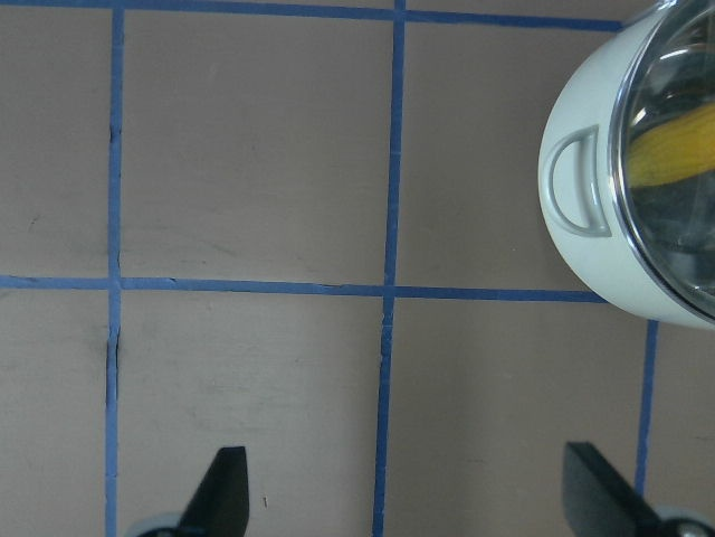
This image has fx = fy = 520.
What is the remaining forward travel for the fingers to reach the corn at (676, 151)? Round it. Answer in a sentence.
Projected onto the approach axis, the distance from the fingertips to the corn at (676, 151) comes to 9 inches.
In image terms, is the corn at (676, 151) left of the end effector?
no
